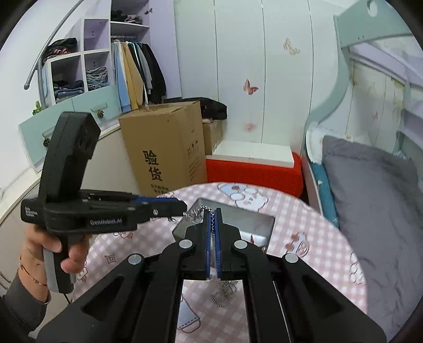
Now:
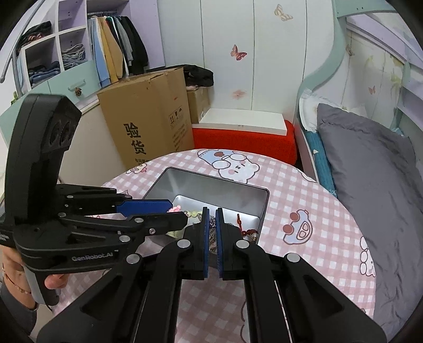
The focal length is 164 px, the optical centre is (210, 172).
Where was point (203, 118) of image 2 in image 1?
[216, 150]
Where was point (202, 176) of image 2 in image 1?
[222, 205]
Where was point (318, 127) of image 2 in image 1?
[323, 158]
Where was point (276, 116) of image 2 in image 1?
[284, 149]
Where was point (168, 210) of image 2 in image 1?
moved
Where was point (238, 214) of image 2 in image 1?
[251, 235]
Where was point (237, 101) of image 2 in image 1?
[248, 134]
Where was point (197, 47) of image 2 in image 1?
[212, 81]
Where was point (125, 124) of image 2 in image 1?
[144, 151]
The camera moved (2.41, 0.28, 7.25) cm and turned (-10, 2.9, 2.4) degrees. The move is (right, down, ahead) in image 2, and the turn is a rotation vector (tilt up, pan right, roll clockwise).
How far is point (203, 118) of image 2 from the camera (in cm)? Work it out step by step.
Match in image 1: (216, 150)
Lens distortion: small
Without the rotation = (216, 150) rotated by (10, -2.9, -2.4) degrees = (206, 120)
Parallax in x = 206 - 203 = 3 px, too small to triangulate
Depth ≈ 120.1 cm
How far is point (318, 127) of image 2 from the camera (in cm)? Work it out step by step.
Match in image 1: (323, 158)
Lens distortion: too large to triangulate
Depth ≈ 86.4 cm
